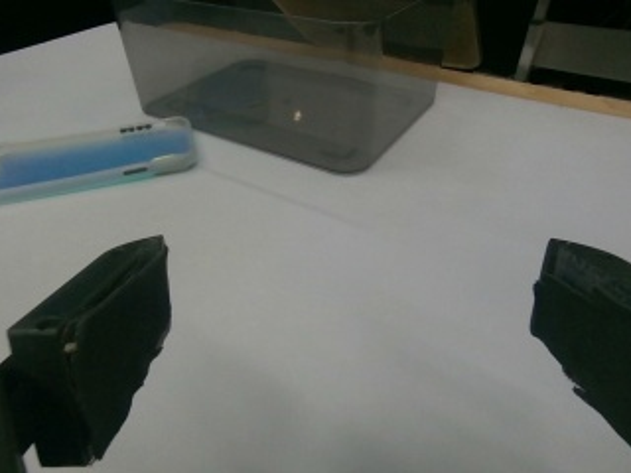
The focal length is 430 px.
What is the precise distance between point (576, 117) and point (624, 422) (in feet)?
1.202

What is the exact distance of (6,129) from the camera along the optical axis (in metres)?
0.357

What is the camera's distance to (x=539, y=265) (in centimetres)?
22.8

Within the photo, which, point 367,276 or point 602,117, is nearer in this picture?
point 367,276

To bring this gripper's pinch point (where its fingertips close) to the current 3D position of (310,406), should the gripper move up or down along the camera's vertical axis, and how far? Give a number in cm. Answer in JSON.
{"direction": "down", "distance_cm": 6.1}

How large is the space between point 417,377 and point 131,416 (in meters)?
0.116

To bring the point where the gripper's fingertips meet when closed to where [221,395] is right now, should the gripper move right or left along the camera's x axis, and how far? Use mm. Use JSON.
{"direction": "left", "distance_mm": 45}

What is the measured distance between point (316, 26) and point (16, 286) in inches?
8.44

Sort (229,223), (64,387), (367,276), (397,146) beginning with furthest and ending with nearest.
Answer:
1. (397,146)
2. (229,223)
3. (367,276)
4. (64,387)

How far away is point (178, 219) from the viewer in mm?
260

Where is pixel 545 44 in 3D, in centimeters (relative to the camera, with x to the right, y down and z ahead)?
(80.5, -67.5, 150.8)

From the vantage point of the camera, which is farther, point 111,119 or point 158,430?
point 111,119

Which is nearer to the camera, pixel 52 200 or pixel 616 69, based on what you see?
pixel 52 200

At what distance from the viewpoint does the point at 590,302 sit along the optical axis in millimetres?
74

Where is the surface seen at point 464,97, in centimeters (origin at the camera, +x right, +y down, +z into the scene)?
(13.7, -12.8, 39.7)

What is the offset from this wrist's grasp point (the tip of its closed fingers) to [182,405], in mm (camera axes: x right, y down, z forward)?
(-60, 61, 57)

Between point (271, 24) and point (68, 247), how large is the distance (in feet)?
0.582

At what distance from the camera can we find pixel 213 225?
0.838ft

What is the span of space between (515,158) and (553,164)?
25 millimetres

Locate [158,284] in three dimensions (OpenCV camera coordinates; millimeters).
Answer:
(-31, 9, 83)

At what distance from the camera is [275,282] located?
0.220 meters

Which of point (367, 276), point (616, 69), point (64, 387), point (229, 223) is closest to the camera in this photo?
point (64, 387)

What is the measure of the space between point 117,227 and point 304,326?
13.5cm

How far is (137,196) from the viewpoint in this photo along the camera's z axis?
0.280 metres

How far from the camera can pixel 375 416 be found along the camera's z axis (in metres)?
0.166

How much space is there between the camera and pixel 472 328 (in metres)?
0.198

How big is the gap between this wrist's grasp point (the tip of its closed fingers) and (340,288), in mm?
106
